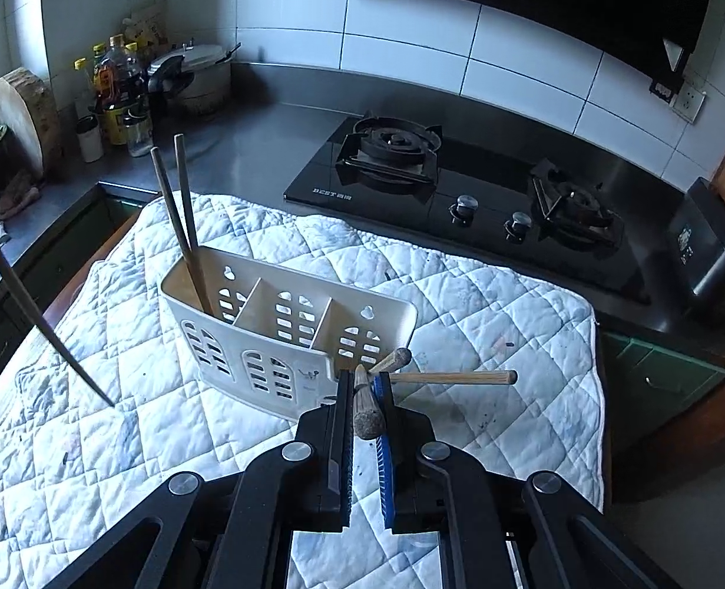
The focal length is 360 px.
Query: What's the length of the vector from the spot at (595, 154) to the spot at (264, 70)? Measure in cm. Just the number.
Result: 93.3
Query: dist the spot at (317, 101) to the spot at (429, 214)? Measure in cm. Just the number.
Result: 52.4
Query: Which is the more faraway one, the spot at (317, 101) or the spot at (429, 214)?
Result: spot at (317, 101)
